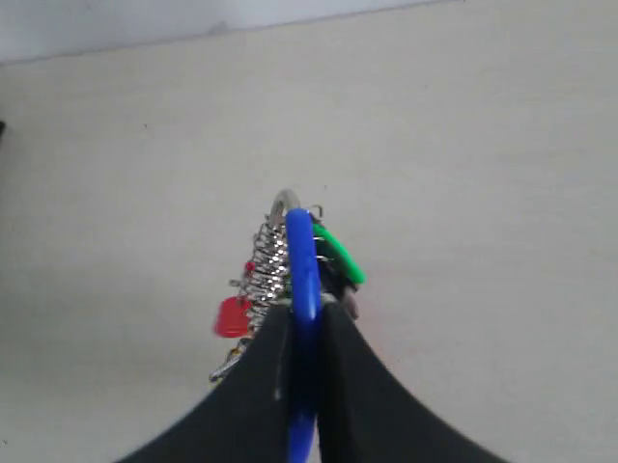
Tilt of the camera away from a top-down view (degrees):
27
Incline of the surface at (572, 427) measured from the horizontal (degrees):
0
